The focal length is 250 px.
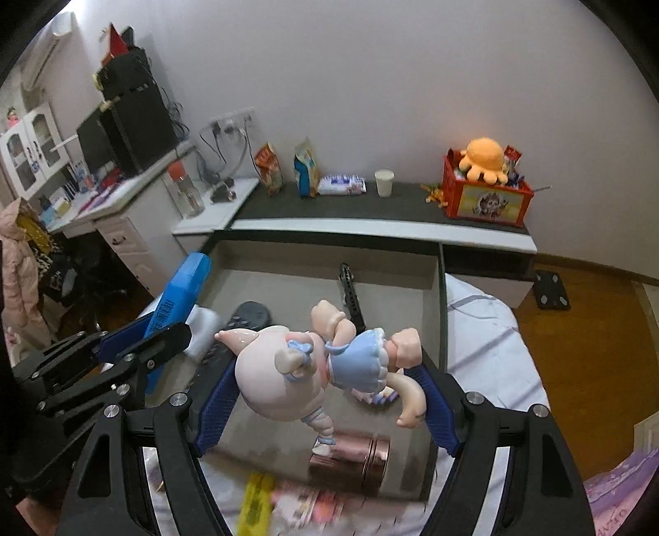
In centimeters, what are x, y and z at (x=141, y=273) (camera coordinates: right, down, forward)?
(-88.7, -4.3, 100.2)

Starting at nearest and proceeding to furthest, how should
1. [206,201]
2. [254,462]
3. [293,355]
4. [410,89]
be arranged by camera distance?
1. [293,355]
2. [254,462]
3. [410,89]
4. [206,201]

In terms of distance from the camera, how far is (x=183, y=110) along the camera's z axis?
86.2 centimetres

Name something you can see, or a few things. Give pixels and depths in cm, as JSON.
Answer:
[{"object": "striped table cover", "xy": [486, 342], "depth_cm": 21.4}]

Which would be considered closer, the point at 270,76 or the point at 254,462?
the point at 254,462

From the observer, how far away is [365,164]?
972 mm

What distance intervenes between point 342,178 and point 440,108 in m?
0.508

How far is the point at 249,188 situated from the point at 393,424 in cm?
110.5

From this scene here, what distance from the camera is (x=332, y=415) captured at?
0.199 m

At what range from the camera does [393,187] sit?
974 millimetres

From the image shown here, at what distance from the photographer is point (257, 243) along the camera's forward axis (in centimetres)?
30.2

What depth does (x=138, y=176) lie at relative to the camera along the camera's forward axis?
0.767m

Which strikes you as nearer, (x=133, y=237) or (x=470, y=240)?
(x=470, y=240)

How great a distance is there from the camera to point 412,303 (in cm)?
26.0

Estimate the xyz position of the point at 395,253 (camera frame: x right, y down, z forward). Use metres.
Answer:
(0.074, -0.031, 0.261)

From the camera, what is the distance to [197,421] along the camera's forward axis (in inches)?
2.47

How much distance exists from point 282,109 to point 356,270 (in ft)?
2.963

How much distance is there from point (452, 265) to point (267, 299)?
2.380ft
